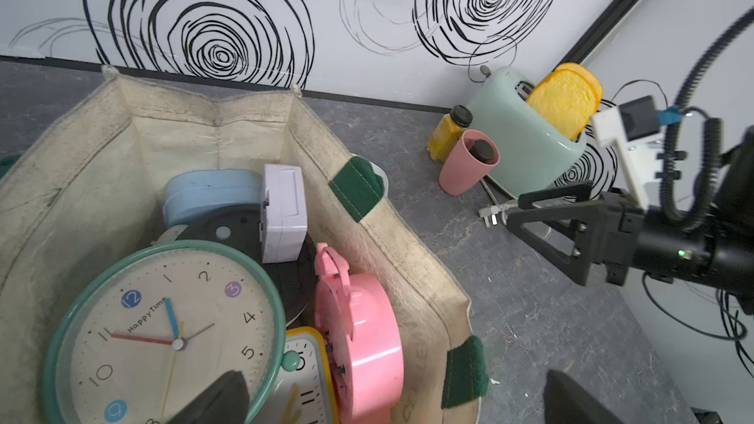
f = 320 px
### Quick check: width of the pink cup seen at (466, 164)?
It's about 0.072m across.

### How long would the pink cup seen at (466, 164) be if I held it up to a ruler?
About 0.121m.

### Report the point-to-point distance between the yellow bottle seen at (447, 133) and the pink cup seen at (466, 164).
Around 0.084m.

